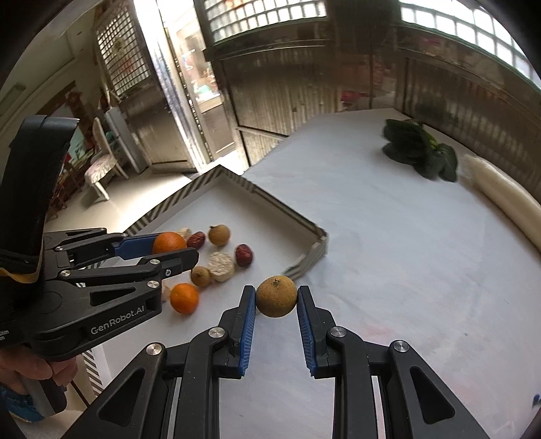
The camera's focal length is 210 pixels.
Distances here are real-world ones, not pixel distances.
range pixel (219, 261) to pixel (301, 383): 150 mm
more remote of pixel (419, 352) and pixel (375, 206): pixel (375, 206)
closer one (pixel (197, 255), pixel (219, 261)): pixel (197, 255)
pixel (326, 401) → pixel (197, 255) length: 171 mm
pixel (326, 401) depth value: 138 mm
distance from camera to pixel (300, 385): 151 mm
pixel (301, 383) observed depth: 153 mm
